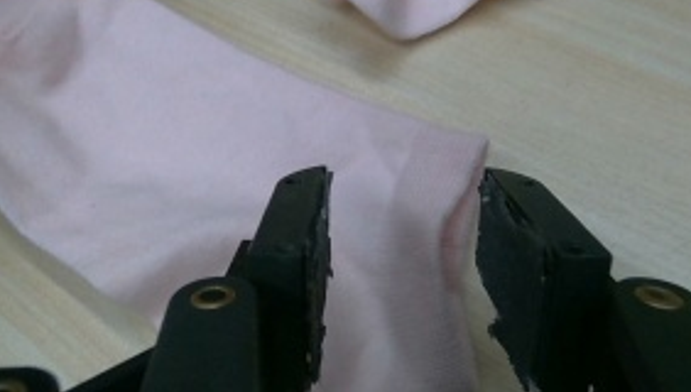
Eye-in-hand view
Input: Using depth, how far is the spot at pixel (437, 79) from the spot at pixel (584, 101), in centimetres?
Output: roughly 4.0 cm
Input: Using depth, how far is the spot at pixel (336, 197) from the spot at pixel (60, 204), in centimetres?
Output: roughly 7.6 cm
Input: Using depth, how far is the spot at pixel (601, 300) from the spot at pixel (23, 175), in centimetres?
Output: roughly 15.0 cm
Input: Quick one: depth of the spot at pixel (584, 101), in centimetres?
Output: roughly 14.2 cm
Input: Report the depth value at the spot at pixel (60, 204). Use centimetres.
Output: roughly 14.7 cm
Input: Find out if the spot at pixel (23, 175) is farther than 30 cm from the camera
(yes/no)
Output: no
